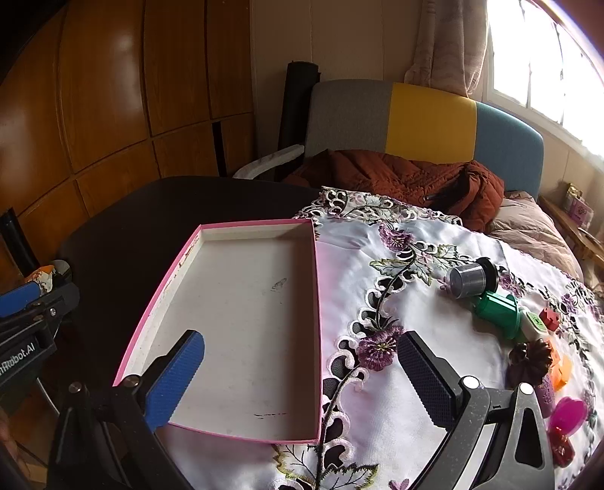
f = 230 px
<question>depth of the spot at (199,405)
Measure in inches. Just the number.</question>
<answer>6.5</answer>
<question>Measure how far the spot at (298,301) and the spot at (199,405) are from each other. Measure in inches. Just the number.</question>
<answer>6.0</answer>
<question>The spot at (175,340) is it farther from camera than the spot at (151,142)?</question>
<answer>No</answer>
